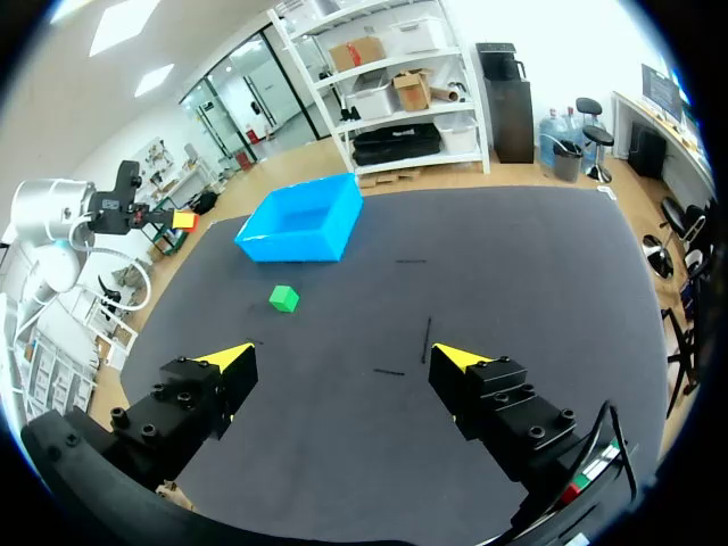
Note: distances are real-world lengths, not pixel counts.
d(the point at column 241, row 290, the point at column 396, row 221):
33.3 centimetres
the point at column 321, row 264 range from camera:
41.6 centimetres
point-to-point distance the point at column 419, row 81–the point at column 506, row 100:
66.7 centimetres
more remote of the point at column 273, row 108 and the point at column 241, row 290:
the point at column 273, row 108
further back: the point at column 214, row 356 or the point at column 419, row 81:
the point at column 419, row 81
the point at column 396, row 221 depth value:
41.7 centimetres
